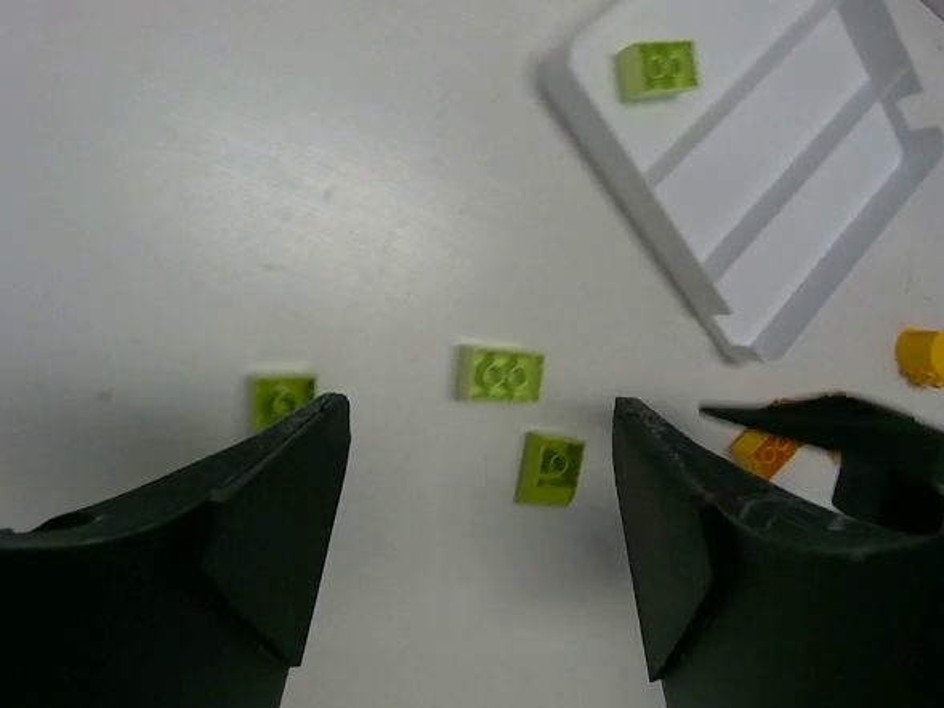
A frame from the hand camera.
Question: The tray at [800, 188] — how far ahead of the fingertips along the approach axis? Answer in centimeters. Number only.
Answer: 32.6

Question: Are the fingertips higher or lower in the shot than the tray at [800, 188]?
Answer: lower

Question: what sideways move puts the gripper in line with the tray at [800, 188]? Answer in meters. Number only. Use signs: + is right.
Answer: +0.240

